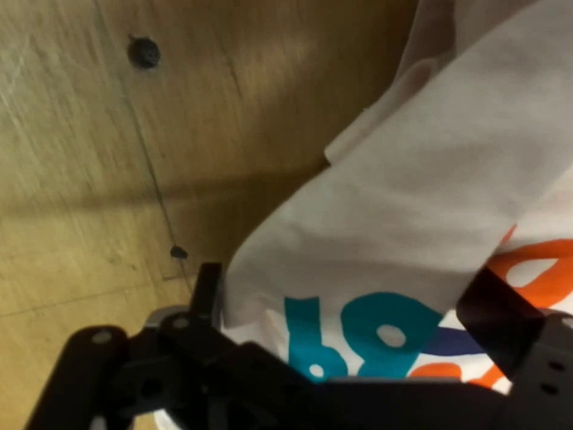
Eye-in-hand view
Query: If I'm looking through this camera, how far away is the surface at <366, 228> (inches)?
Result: 5.2 inches
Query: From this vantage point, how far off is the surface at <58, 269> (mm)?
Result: 159 millimeters
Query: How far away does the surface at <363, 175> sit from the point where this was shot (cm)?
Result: 12.6 centimeters
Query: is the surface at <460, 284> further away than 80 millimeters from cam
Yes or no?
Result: yes
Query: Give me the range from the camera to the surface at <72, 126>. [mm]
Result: 138 millimeters
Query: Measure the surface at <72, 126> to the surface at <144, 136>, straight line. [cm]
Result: 2.2 centimeters
